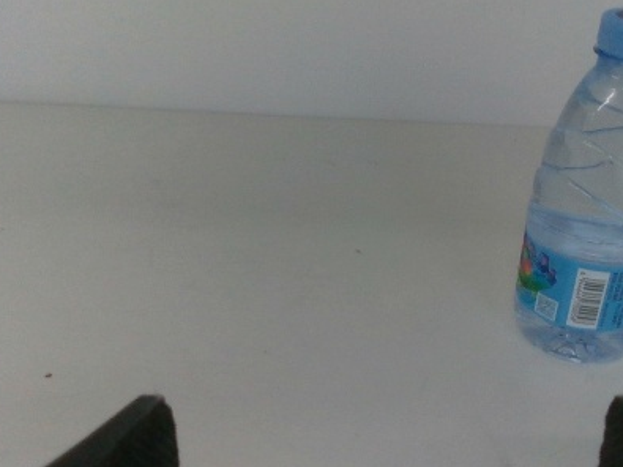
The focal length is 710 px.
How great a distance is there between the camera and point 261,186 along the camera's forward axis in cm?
52.0

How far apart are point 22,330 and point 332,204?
214mm

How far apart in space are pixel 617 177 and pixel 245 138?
35.0 cm

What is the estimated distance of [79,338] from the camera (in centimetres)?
37.6

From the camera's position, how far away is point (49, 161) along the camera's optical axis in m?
0.55

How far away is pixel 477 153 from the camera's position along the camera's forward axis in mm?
573

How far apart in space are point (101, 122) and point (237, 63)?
0.12 m

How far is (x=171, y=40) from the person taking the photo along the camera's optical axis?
2.027ft

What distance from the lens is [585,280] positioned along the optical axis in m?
0.32

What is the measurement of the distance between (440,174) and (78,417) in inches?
12.58

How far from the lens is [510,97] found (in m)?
0.61

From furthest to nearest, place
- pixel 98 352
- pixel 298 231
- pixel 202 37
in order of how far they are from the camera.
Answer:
pixel 202 37
pixel 298 231
pixel 98 352

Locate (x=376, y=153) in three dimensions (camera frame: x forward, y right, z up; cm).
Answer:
(57.1, 5.2, 6.4)

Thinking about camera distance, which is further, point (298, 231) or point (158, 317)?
point (298, 231)

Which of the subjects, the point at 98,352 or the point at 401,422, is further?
the point at 98,352

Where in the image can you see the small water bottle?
[601, 190]

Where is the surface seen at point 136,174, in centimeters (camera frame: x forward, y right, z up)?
(53.5, -12.8, 4.3)

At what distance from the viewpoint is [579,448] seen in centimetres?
30.6
